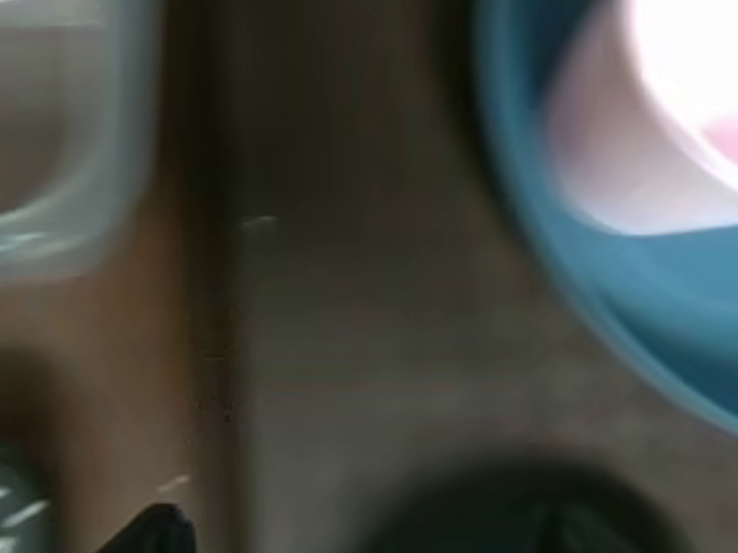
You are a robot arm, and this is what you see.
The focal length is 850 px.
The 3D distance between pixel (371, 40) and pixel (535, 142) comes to 5.8 cm.
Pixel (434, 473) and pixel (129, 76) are 14.0 cm apart.
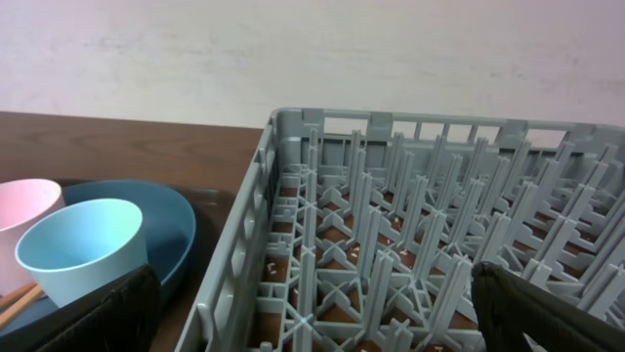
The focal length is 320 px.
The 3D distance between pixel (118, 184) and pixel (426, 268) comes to 33.5 cm.
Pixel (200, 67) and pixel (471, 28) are 46.2 cm apart.
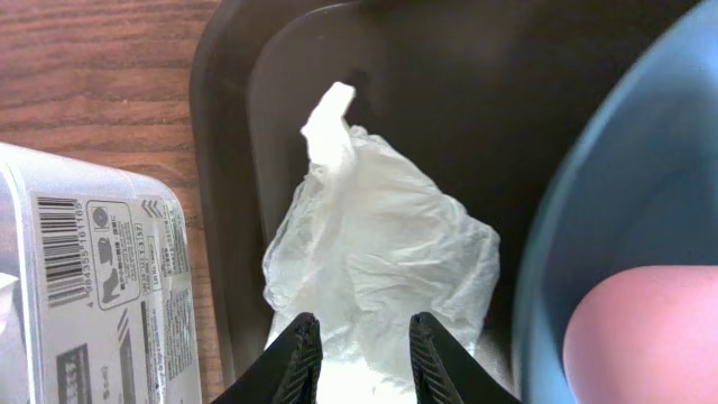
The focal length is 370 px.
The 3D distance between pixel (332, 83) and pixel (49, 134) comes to 11.3 cm.
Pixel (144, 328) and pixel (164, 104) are 8.3 cm apart.
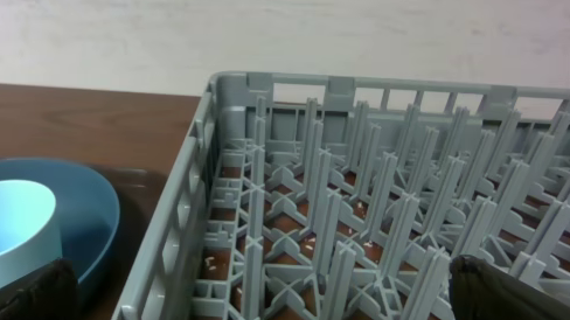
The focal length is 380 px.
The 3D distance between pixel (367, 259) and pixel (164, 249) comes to 17.3 cm.
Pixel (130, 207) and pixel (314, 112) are 22.3 cm apart.
